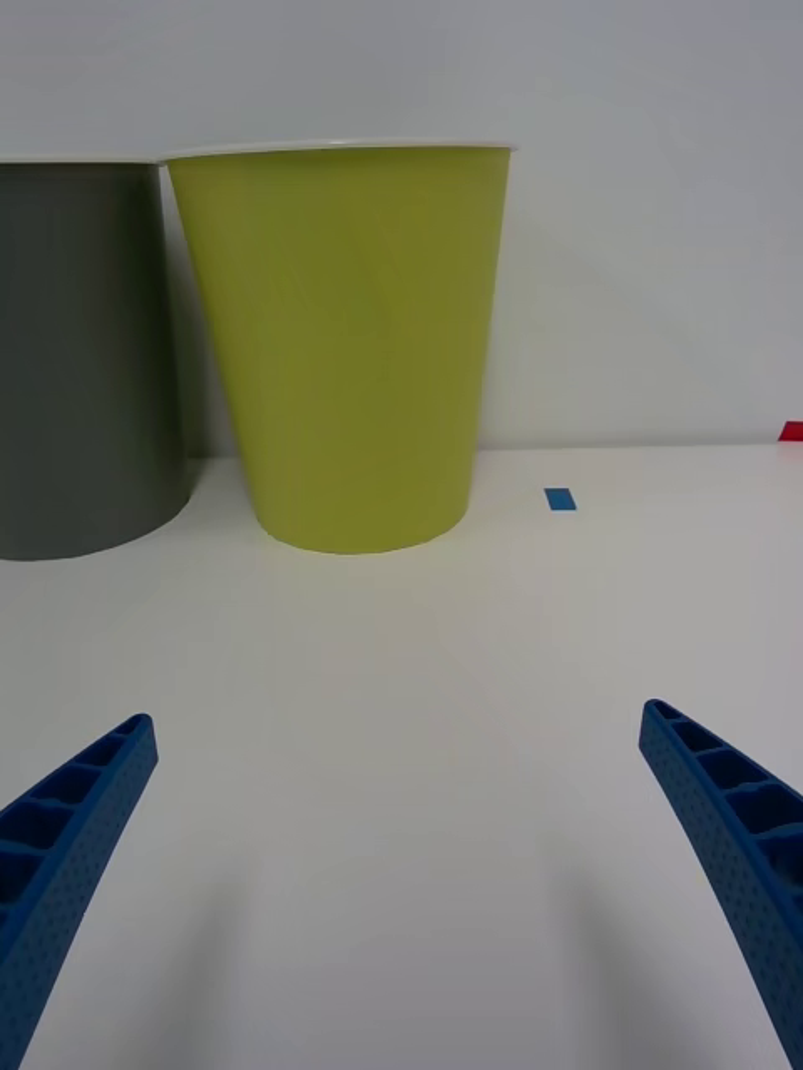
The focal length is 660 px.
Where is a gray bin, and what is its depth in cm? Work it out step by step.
Position in the image: (76, 360)
Edge pixels: (103, 163), (103, 549)
Apparent size = 549 - 163 = 386 px
Real size: about 23.0 cm
Depth = focal length * real size / apparent size = 660 * 23.0 / 386 = 39.3 cm
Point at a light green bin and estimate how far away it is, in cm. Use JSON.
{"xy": [348, 343], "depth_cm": 35.3}
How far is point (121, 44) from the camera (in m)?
0.44
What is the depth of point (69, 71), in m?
0.44
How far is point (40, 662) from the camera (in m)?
0.34
